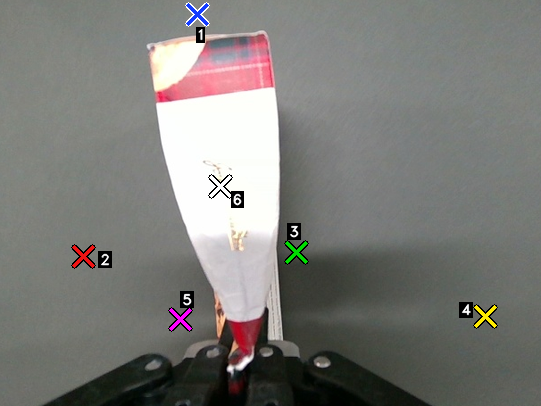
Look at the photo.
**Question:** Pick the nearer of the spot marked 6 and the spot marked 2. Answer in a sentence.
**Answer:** It looks like the spot marked 6 is nearer.

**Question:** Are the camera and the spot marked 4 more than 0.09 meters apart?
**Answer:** Yes.

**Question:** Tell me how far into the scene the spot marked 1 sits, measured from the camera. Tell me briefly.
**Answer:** Somewhere near 0.200 meters.

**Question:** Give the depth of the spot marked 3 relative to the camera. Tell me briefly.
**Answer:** About 0.201 meters.

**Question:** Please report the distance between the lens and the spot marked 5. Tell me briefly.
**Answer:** Depth: 0.205 meters.

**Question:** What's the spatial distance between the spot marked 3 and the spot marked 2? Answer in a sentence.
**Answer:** I get 0.129 meters.

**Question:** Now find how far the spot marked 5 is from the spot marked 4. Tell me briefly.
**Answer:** Around 0.177 meters, point to point.

